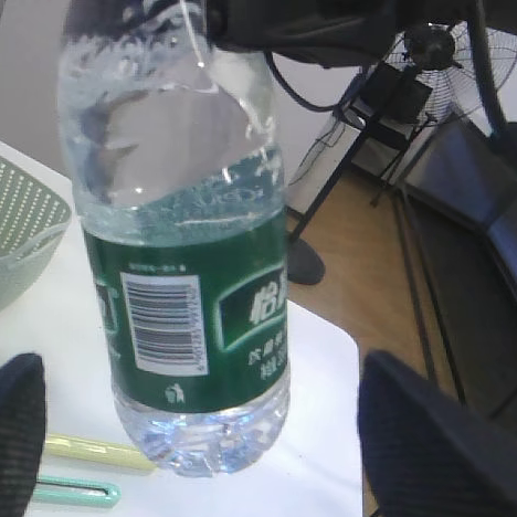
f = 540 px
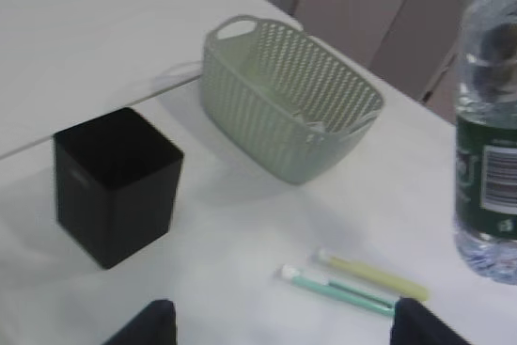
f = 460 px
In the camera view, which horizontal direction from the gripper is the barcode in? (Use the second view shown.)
right
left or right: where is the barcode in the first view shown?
left
